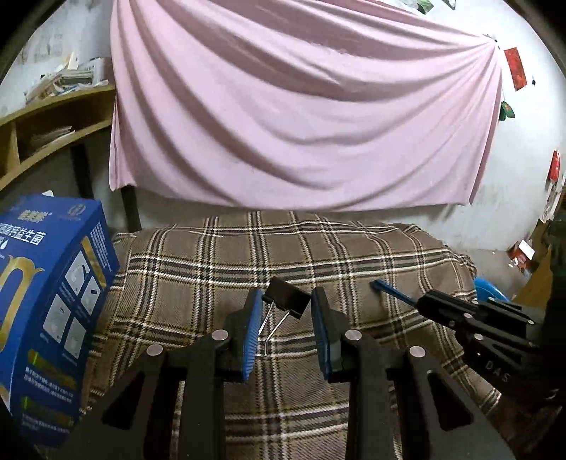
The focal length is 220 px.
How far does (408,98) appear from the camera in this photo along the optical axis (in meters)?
0.642

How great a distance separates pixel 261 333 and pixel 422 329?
0.150 meters

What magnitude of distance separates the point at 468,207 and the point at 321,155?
115.0cm

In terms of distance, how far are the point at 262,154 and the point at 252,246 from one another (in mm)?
572

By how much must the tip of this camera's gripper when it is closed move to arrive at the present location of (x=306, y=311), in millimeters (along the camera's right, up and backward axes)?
(19, -25, -41)

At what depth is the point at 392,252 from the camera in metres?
0.210

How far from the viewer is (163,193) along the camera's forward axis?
723 millimetres

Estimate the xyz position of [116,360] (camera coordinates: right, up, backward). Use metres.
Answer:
(-0.114, -0.083, -0.097)

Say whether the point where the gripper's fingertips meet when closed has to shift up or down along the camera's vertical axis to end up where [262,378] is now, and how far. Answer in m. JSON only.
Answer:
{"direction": "down", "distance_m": 0.057}

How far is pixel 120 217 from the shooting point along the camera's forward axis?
33.39 inches

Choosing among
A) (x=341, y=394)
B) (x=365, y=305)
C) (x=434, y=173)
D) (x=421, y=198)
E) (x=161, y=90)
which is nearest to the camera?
(x=341, y=394)

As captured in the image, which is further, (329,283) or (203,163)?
(203,163)

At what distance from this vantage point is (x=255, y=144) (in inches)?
26.65

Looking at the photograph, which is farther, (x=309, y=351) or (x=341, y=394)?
(x=309, y=351)

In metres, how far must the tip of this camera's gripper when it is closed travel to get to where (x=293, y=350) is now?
0.050

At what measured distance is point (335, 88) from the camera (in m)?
0.620

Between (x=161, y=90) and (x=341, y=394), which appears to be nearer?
(x=341, y=394)

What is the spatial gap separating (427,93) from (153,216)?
1.335 meters

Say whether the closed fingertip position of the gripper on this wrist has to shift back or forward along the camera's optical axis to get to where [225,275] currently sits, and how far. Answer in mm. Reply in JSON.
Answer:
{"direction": "forward", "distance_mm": 51}

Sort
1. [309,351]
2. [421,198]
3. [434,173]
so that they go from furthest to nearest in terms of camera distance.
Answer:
1. [421,198]
2. [434,173]
3. [309,351]

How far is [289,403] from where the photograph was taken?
10.6cm

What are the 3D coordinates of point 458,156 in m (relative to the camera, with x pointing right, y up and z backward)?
(0.870, 0.411, -0.766)

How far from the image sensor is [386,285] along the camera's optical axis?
183 mm

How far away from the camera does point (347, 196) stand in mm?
839

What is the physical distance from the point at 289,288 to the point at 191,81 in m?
0.713

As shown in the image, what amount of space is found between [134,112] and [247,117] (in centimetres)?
40.0

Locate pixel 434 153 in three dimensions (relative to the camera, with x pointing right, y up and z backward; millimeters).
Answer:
(691, 387, -763)
